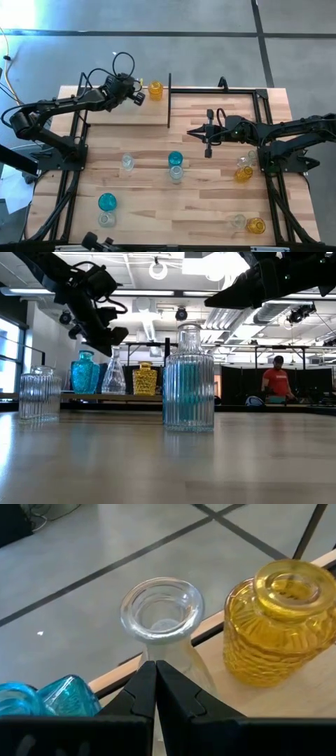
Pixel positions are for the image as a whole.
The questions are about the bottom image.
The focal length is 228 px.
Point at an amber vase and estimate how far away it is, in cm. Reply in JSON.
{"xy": [282, 623], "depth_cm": 14.6}
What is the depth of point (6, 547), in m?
2.319
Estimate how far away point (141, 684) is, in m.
0.078
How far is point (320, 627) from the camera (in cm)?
14.2
